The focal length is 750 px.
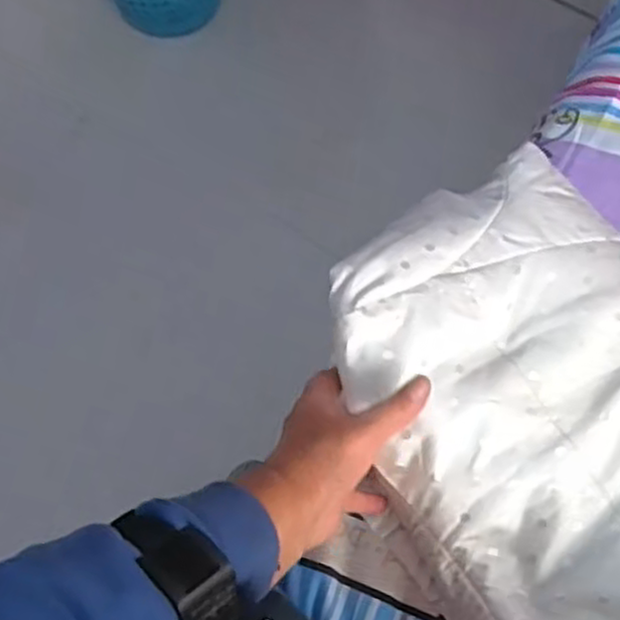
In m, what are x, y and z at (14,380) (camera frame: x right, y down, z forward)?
(-0.694, 0.190, 1.906)

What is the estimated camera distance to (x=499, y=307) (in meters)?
0.516

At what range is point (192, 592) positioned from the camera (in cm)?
34.1

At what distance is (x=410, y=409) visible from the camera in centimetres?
45.5

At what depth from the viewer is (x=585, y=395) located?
0.498 meters

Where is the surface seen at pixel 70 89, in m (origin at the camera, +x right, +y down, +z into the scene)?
(-0.533, -0.470, 1.964)

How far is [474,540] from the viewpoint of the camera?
477 millimetres

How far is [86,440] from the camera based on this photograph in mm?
1961

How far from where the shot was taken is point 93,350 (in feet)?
6.513

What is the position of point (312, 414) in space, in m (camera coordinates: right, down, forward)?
(0.002, 0.067, 0.464)

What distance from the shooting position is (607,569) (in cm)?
45.1

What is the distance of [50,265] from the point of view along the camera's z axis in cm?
196.9
